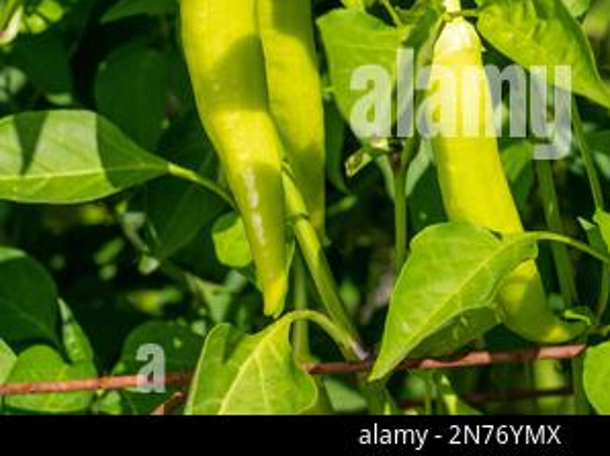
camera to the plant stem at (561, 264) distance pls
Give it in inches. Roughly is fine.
I'd say 40 inches.

